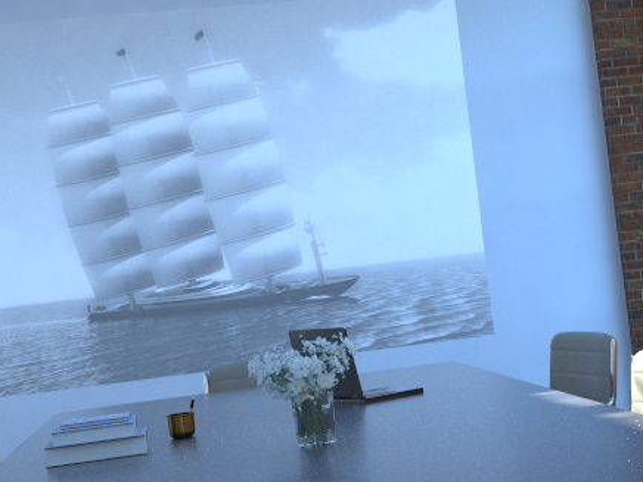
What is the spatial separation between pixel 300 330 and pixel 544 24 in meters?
4.63

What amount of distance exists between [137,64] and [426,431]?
536cm

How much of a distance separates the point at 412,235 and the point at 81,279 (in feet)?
7.06

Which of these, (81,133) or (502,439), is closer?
(502,439)

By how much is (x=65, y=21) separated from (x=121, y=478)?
5.51 metres

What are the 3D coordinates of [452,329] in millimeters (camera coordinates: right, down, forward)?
(872, 590, 8694)

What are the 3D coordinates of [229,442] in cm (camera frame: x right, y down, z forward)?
(-28, 61, 402)

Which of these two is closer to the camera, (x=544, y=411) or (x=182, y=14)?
(x=544, y=411)

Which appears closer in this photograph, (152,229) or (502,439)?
(502,439)

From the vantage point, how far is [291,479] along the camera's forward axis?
3.13 metres

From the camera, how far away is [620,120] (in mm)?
8753

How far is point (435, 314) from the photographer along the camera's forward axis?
8687mm

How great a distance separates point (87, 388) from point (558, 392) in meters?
4.80

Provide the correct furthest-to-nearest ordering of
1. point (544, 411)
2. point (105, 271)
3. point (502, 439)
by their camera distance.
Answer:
point (105, 271) > point (544, 411) > point (502, 439)

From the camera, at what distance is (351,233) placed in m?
8.65

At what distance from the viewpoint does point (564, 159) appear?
28.9ft

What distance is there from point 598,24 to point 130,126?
126 inches

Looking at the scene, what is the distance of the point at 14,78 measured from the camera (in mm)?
8490

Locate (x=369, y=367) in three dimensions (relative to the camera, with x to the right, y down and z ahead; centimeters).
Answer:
(32, 83, 863)

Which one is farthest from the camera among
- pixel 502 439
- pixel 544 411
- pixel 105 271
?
pixel 105 271

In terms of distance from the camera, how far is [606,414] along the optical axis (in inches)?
140

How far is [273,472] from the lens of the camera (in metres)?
3.29

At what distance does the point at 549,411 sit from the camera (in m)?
3.78
